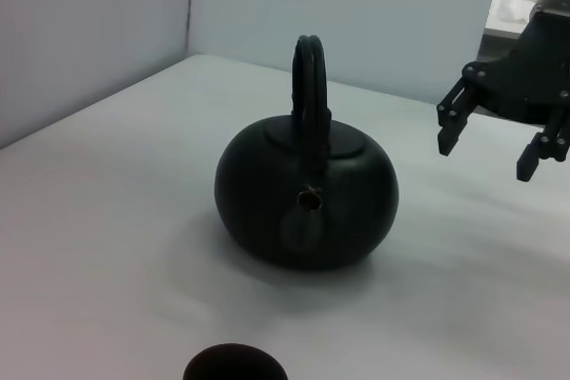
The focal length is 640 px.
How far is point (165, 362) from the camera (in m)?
0.355
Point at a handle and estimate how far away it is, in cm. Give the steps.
Location: (311, 116)
Opposite edges: (311, 37), (311, 158)
Apparent size = 158 − 37 = 121 px
Physical size ≈ 8.3 cm
Distance = focal length × physical size ÷ apparent size = 640 × 8.3 ÷ 121 = 43.9 cm
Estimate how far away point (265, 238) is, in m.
0.415
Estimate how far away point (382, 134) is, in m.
0.720
